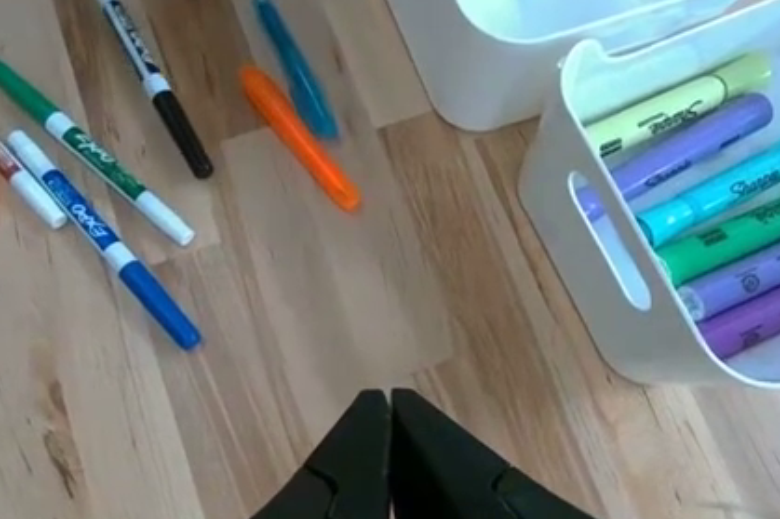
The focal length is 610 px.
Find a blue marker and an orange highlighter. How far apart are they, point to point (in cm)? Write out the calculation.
Blue marker: at (123, 261), depth ~ 26.9 cm
Orange highlighter: at (263, 93), depth ~ 29.1 cm
Offset across the image ~ 10.2 cm
Depth offset = 29.1 - 26.9 = 2.2 cm
Straight-line distance = sqrt(offset across the image**2 + depth offset**2) = sqrt(10.2**2 + 2.2**2) = 10.4 cm
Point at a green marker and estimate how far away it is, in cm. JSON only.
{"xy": [23, 93], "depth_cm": 28.8}
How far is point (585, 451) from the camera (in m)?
0.265
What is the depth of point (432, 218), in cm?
28.7
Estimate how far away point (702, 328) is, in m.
0.260
